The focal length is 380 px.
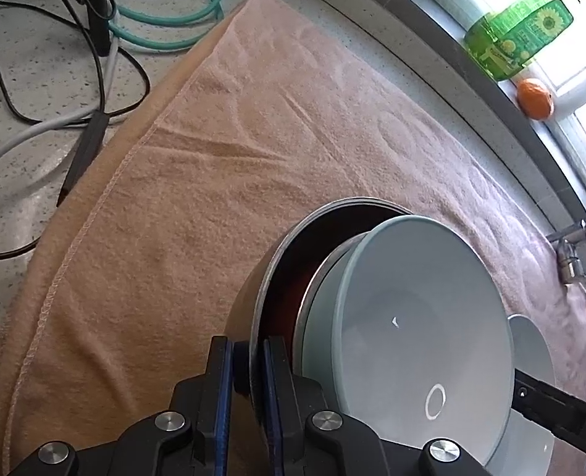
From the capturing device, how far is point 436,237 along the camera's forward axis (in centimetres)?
15.8

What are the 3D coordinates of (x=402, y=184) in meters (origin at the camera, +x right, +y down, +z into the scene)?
(0.097, -0.047, 0.323)

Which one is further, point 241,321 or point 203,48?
point 203,48

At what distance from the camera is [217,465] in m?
0.07

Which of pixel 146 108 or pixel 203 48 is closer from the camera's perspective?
pixel 146 108

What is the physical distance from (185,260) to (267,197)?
7.1 centimetres

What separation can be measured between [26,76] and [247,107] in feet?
0.56

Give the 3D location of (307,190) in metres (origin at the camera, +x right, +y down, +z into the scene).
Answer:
(0.010, -0.033, 0.262)

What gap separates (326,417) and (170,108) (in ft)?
0.68

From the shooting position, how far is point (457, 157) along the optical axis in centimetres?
42.0

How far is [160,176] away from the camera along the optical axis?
0.21m

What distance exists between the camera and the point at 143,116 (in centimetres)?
20.9

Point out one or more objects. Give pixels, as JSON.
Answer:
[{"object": "turquoise cable", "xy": [171, 20]}]

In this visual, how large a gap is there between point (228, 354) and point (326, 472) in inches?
2.02

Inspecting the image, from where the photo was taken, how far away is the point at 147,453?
0.209ft

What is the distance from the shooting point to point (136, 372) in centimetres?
16.4

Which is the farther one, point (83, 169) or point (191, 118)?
point (191, 118)

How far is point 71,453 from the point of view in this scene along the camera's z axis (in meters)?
0.06
